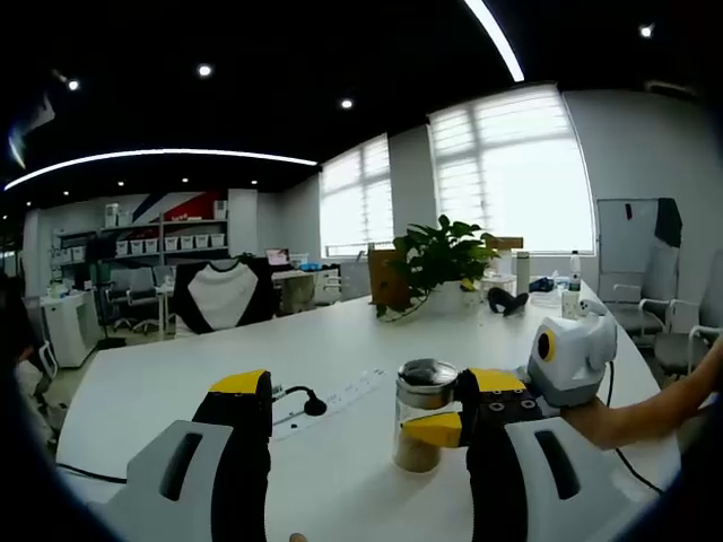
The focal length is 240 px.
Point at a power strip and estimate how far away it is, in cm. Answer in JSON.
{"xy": [295, 422], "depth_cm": 29.4}
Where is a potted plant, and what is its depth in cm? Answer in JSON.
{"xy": [443, 259], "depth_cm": 81.3}
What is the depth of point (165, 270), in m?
3.121
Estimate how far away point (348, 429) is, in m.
0.286
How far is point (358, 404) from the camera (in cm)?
35.1
